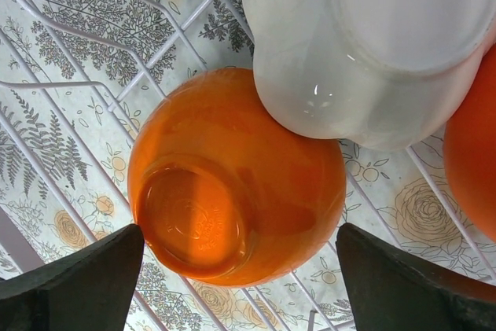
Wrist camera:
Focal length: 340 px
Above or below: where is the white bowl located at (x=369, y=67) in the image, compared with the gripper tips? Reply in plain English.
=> The white bowl located at (x=369, y=67) appears above the gripper tips in the image.
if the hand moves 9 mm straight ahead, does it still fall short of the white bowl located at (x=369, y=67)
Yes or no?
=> yes
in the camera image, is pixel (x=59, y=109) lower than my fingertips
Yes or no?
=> No.
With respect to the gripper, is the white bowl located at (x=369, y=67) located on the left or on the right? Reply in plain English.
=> The white bowl located at (x=369, y=67) is positioned to the gripper's right.
